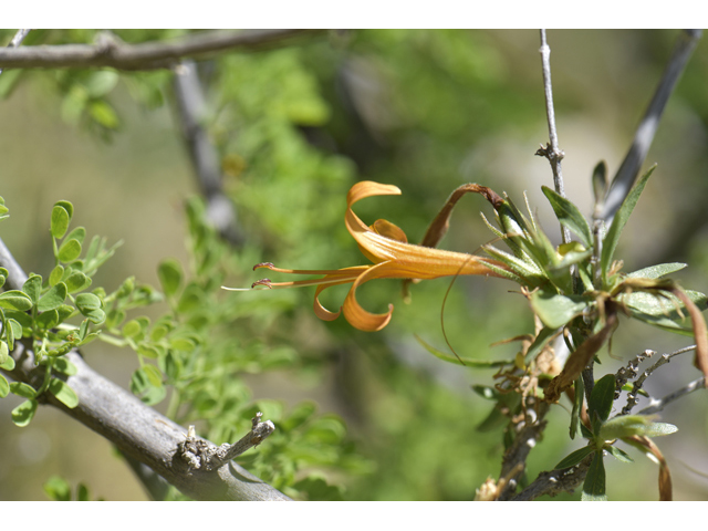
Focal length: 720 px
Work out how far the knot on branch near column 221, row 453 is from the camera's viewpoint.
It's 122 millimeters away.

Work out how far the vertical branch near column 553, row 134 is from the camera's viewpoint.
It's 131 millimeters away.

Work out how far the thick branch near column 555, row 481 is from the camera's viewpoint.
It's 128 millimeters away.

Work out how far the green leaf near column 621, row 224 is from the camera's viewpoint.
It's 117 millimeters away.

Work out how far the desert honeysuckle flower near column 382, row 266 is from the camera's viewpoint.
It's 126 millimeters away.

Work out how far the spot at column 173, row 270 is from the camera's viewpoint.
It's 174 millimeters away.

